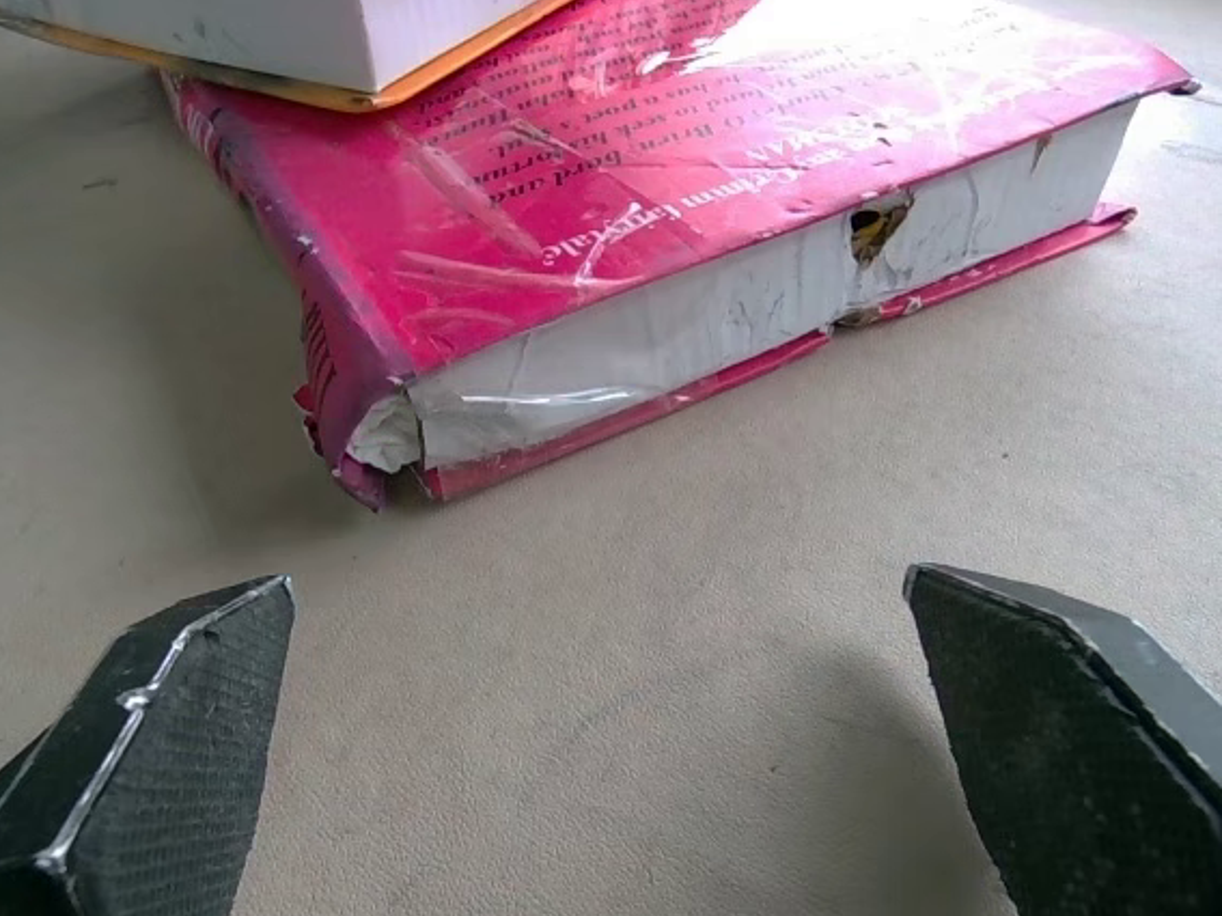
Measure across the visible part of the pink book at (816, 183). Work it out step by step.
Actual size ≈ 14.3 cm
Edges: (300, 289), (1130, 119)
Size in pixels = √((1130 - 300)² + (289 - 119)²) = 847 px
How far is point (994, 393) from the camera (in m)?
0.137
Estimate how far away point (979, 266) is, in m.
0.154
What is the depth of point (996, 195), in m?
0.142
